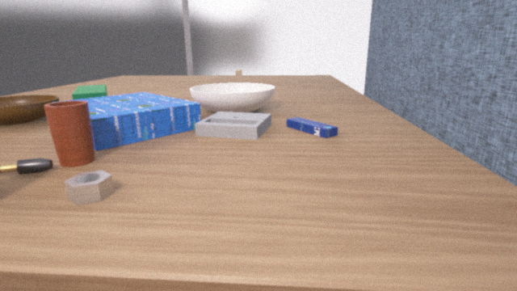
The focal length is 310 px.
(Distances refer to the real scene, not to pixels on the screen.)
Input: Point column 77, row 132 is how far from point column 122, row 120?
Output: about 64 mm
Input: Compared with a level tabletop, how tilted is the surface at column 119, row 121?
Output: about 90 degrees
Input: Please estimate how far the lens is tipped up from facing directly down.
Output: about 73 degrees
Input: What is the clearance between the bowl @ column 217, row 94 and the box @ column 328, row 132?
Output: about 75 mm
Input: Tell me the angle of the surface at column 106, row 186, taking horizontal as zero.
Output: about 90 degrees
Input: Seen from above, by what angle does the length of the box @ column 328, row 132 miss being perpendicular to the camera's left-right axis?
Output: about 35 degrees
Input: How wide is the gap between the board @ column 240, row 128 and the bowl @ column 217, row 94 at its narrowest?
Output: about 20 mm
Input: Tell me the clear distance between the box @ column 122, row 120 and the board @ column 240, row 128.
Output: about 8 mm
